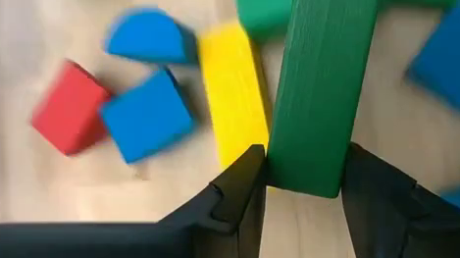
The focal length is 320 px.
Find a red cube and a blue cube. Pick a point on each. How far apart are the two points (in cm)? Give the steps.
Red cube: at (70, 108), depth: about 14.9 cm
Blue cube: at (145, 114), depth: about 13.9 cm
Difference across the image: about 4.0 cm
Depth difference = 14.9 - 13.9 = 1.0 cm
Total distance = sqrt(difference across the image^2 + depth difference^2) = sqrt(4.0^2 + 1.0^2) = 4.1 cm
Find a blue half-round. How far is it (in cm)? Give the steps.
Position in the image: (151, 35)
Opposite edges: (109, 36), (194, 36)
Size in the image = 194 - 109 = 85 px
Real size: about 3.6 cm
Distance from the camera = focal length * real size / size in the image = 320 * 3.6 / 85 = 13.6 cm
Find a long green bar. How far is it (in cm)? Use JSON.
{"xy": [327, 68], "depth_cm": 9.1}
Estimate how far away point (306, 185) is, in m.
0.097
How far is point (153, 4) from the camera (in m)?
0.166
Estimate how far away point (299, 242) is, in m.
0.144
